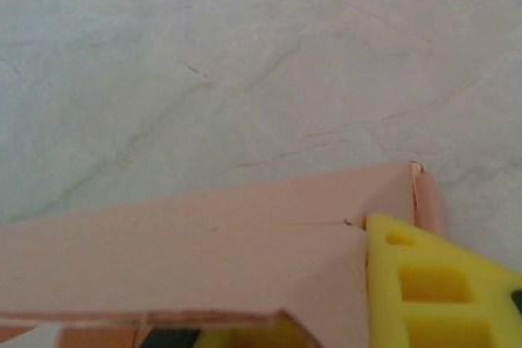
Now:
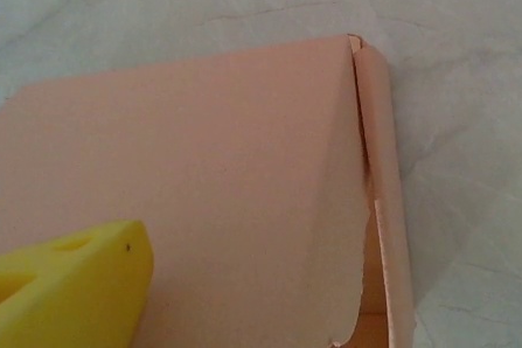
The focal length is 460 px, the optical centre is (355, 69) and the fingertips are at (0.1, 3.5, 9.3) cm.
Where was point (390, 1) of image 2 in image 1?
[391, 135]
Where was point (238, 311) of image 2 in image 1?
out of view
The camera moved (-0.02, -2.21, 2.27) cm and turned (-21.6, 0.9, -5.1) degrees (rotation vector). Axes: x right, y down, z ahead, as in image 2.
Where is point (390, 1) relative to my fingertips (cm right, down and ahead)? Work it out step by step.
Same point in image 1: (391, 135)
Lens distortion: small
With the camera's turn undone = (391, 135) rotated by (21.6, -0.9, 5.1) degrees = (386, -38)
Parallax in y = -38 - 1 = -39 px
Pixels from centre = -38 - 69 = -107 px
Depth = (focal length * move down - pixels from centre * move ahead) / parallax = (460 * (-2.21) - (-107) * 2.27) / (-39) = (-1016.6 - (-242.89)) / (-39) = -773.71 / (-39) = 19.8 cm
Right of the camera = (x - centre x) * depth / focal length = (390 - 355) * 19.8 / 460 = 1.5 cm
Down from the camera = (y - centre y) * depth / focal length = (1 - 69) * 19.8 / 460 = -2.9 cm
From the fingertips = (right, down, depth) - fingertips = (1.5, -2.9, 19.8) - (0.1, 3.5, 9.3) = (1.4, -6.4, 10.5) cm
Between the fingers? no
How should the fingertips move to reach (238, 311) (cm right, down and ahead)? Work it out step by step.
Same point in image 1: out of view, so can't triangulate
Depth ~ 9.1 cm
Right of the camera = (x - centre x) * depth / focal length = (238 - 355) * 9.1 / 460 = -2.3 cm
Down from the camera = (y - centre y) * depth / focal length = (311 - 69) * 9.1 / 460 = 4.8 cm
From the fingertips = (right, down, depth) - fingertips = (-2.3, 4.8, 9.1) - (0.1, 3.5, 9.3) = (-2.4, 1.3, -0.2) cm
Between the fingers? maybe
